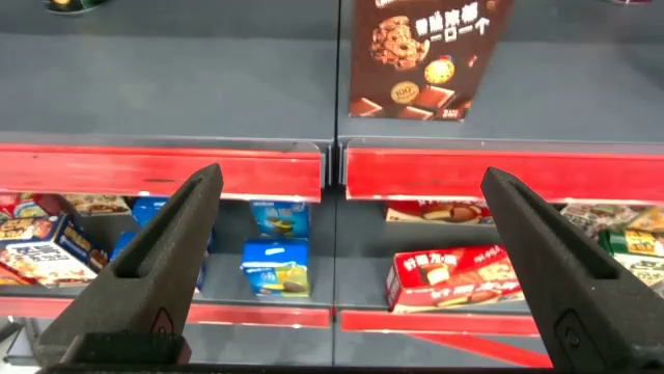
> Estimate depth: point column 371, row 133. Use m.
~0.253 metres
> Estimate depth: point column 33, row 152. Use m.
~0.255 metres
> Estimate depth: point column 190, row 244. Use m.
~0.095 metres
